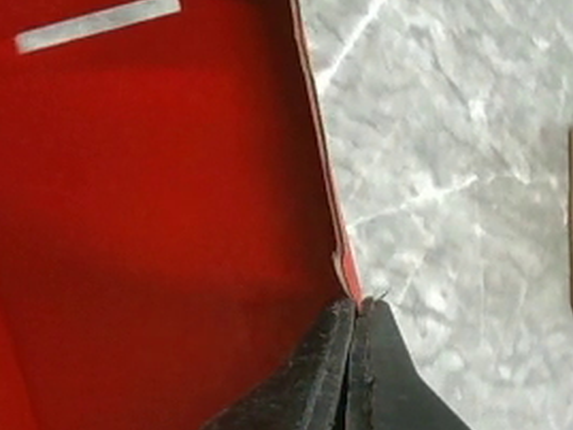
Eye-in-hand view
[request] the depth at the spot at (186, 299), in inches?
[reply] It's 6.6 in away.
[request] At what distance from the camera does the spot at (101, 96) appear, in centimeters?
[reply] I'd say 16.6 cm.
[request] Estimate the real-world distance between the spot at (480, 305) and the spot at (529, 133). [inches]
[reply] Roughly 3.7 in in a straight line.
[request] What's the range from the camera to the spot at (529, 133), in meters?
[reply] Estimated at 0.373 m.
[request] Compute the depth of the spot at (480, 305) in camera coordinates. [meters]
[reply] It's roughly 0.327 m from the lens.
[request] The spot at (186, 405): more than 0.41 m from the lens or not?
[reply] nope
